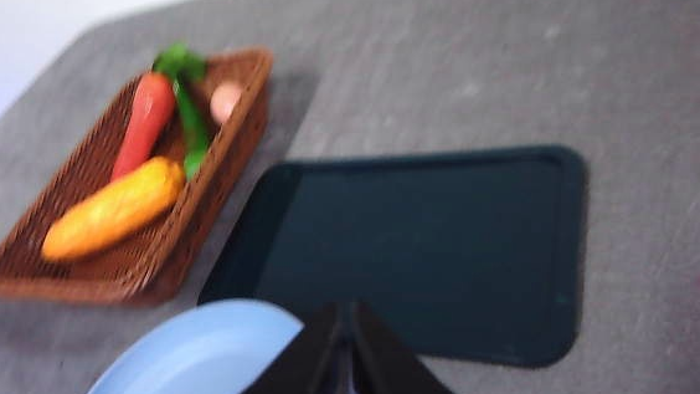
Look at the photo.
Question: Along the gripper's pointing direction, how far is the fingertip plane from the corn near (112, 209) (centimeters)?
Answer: About 33.6 cm.

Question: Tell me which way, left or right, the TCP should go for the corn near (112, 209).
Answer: I'm going with left.

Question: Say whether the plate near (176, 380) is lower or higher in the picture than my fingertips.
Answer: In the picture, the plate near (176, 380) appears lower than the fingertips.

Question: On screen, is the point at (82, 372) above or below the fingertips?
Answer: In the image, the point at (82, 372) is below the fingertips.

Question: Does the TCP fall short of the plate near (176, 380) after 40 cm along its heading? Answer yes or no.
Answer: No.

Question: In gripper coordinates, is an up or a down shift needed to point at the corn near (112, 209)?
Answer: In the gripper's frame, the vertical direction toward the corn near (112, 209) is down.

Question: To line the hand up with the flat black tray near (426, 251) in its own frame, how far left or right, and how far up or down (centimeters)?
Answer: Aligning the claw with the flat black tray near (426, 251) in the end effector's frame takes 5.6 cm right and 10.8 cm down.

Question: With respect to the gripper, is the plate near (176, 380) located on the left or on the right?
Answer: Left, that's it.

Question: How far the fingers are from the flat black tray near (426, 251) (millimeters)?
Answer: About 260 mm from the flat black tray near (426, 251).

